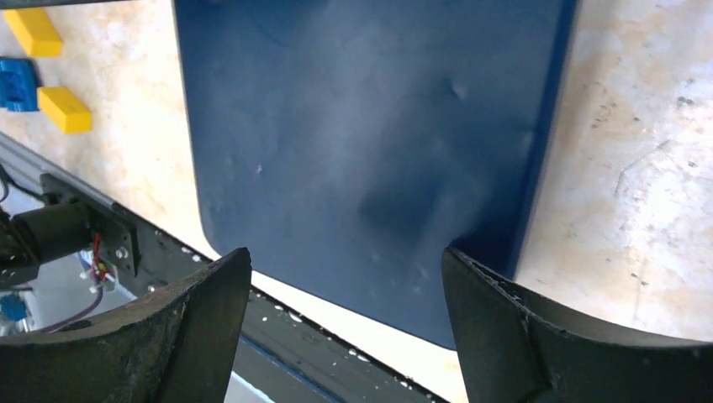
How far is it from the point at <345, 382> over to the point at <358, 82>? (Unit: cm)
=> 25.5
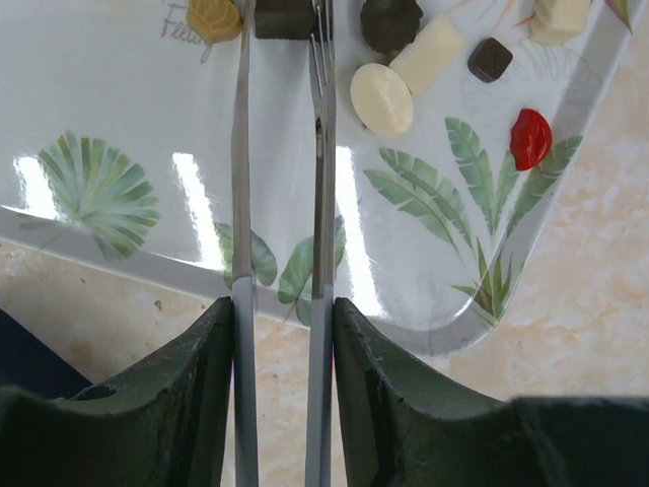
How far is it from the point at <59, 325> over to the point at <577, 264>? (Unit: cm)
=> 31.7
